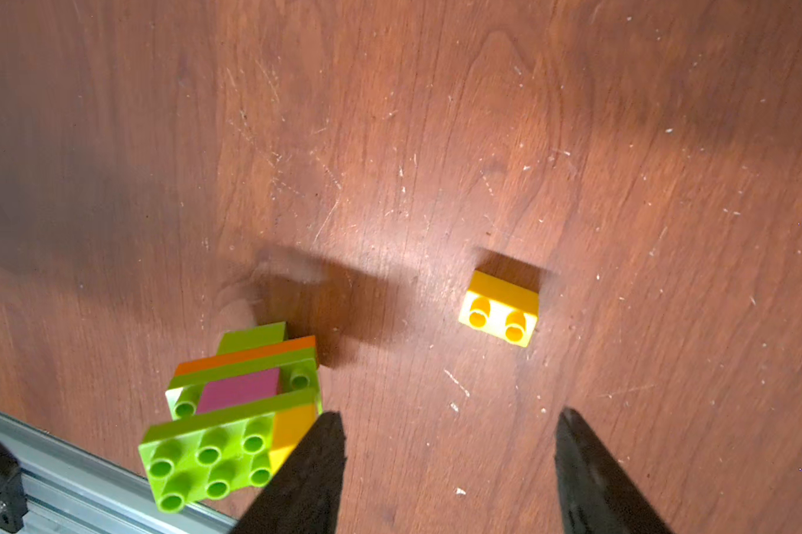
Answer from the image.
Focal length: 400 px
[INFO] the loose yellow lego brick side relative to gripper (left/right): Right.
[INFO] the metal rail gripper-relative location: Left 30.6 centimetres, down 26.8 centimetres, forward 12.8 centimetres.
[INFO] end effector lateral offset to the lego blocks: Left 9.4 centimetres.
